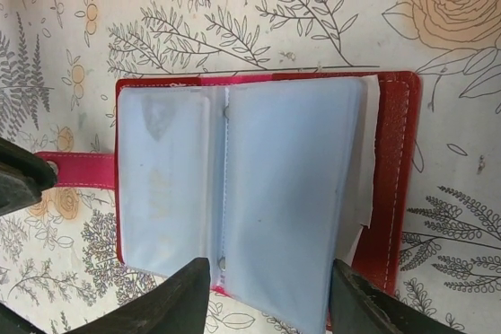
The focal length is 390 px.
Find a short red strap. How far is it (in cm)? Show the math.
Location: (84, 170)
Edge pixels: (74, 186), (76, 153)
Span in pixels = √((76 − 74)² + (186 − 153)²) = 33 px
Physical span ≈ 1.9 cm
Depth = focal length × physical span / span in pixels = 390 × 1.9 / 33 = 22.5 cm
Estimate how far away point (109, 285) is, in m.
0.250
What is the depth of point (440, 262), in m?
0.141
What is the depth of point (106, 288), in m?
0.253
